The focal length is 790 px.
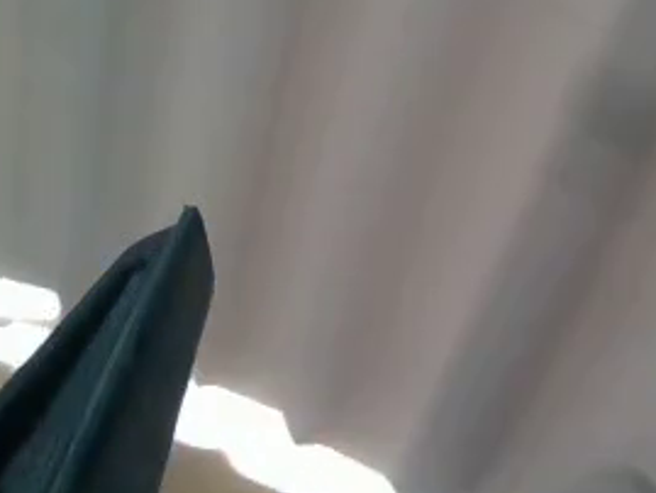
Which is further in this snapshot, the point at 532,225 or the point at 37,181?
the point at 37,181

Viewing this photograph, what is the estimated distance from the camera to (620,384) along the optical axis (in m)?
0.89

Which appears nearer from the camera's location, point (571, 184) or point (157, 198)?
point (571, 184)

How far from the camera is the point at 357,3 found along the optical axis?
813mm

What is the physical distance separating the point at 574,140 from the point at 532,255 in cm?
14.3

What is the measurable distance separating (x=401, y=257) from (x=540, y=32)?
0.32 meters

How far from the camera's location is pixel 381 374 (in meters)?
1.07

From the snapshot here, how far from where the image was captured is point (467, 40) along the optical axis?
2.593ft

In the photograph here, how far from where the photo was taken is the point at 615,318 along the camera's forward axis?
0.85 metres

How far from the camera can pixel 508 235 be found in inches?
33.71

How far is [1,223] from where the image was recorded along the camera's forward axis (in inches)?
49.31

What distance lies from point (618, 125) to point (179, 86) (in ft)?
1.67

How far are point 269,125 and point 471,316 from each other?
32.6 centimetres

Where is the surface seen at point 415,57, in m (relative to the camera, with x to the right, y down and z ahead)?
(0.090, -0.190, 0.795)

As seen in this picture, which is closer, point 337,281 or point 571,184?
point 571,184

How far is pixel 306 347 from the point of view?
1080 millimetres

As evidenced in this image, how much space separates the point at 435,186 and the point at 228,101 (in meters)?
0.26

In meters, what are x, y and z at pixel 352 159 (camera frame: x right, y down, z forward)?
(0.030, -0.096, 0.890)

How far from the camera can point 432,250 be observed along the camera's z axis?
931 millimetres

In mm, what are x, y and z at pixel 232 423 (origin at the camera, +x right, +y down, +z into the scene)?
(-142, 273, 1236)

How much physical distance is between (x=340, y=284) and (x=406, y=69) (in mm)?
300
